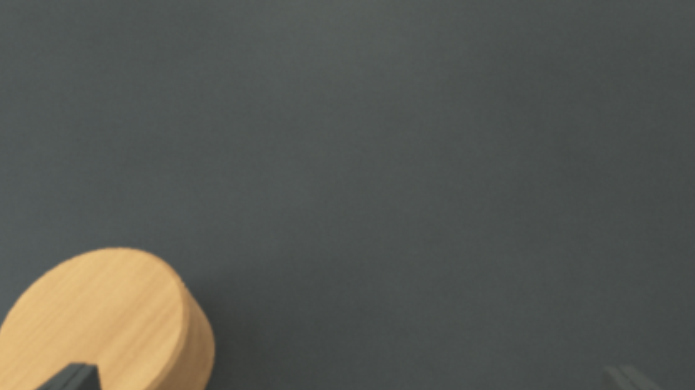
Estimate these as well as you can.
the cylinder left or right of hand: Left.
move to the spot at (422, 62) in tool frame: 3.2cm to the right, 5.7cm up and 15.0cm forward.
the spot at (143, 354) sideways distance from gripper: 4.9cm to the left.
